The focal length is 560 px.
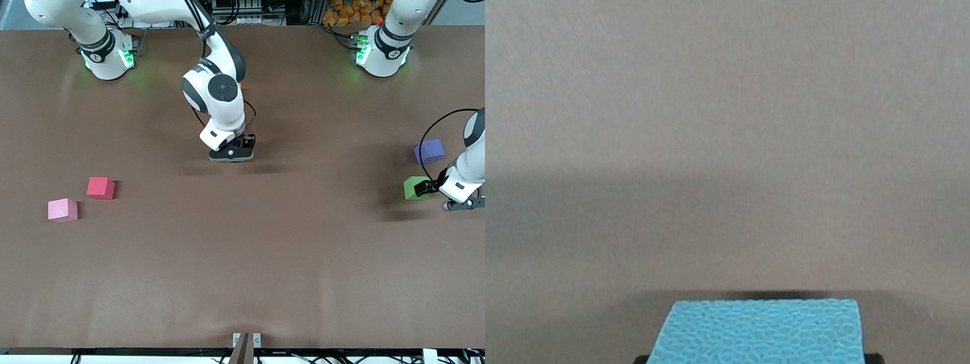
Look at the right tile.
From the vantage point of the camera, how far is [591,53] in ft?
0.671

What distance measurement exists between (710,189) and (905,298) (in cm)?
8.2

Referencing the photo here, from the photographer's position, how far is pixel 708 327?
156 millimetres

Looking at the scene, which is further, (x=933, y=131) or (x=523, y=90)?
(x=523, y=90)

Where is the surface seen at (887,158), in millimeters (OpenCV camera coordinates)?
(57, -8, 193)

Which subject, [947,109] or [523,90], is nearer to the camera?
[947,109]

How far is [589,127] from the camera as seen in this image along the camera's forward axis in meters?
0.208

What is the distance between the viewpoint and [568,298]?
21.7 centimetres

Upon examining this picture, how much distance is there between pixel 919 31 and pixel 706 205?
0.097 m

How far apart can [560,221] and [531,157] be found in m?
0.025

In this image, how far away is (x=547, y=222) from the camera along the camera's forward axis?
0.215 m

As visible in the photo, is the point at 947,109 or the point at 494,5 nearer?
the point at 947,109

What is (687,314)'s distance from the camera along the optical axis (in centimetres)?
16.5

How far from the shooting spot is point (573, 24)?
204mm

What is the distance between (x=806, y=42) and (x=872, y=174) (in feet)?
0.171

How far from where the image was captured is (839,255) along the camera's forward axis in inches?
7.86

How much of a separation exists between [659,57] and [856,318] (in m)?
0.112

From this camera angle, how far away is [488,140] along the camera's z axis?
214 mm

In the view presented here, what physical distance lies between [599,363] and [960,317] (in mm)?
137

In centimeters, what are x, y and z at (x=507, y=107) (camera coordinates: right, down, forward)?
(-7.9, -2.7, 21.2)

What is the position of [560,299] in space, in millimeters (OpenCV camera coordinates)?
(-62, 44, 218)
